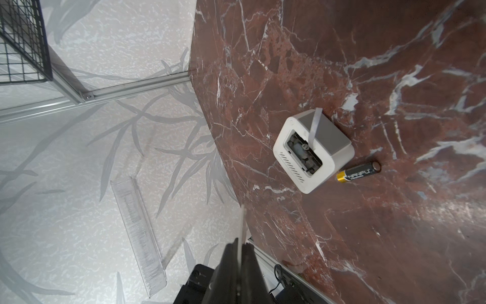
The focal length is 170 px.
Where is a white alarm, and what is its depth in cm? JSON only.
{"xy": [312, 149], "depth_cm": 21.0}
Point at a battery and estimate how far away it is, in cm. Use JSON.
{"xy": [370, 168], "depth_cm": 18.4}
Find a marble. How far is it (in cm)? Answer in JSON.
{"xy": [383, 238], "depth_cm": 21.1}
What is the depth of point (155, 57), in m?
0.59
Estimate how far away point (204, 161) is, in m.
0.74
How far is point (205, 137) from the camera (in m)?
0.75
